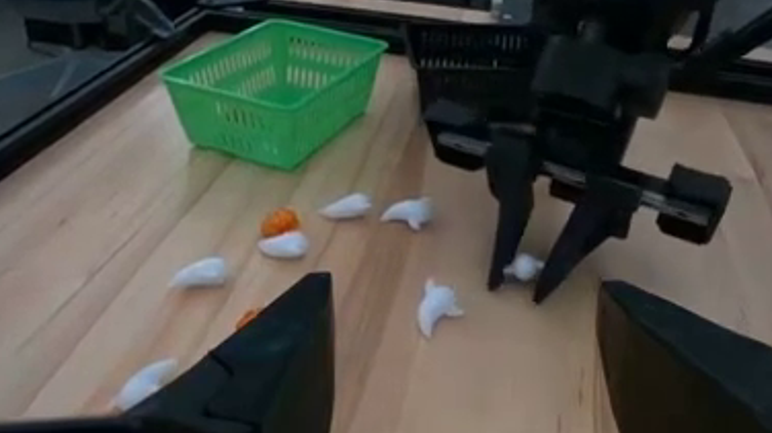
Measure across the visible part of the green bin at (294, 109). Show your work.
Real size: about 14.3 cm
Edges: (175, 66), (362, 112)
Size in the image = sqrt((362 - 175)^2 + (112 - 66)^2) = 193 px
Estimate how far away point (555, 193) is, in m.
0.401
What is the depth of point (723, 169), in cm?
53.1
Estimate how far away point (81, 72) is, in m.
2.319
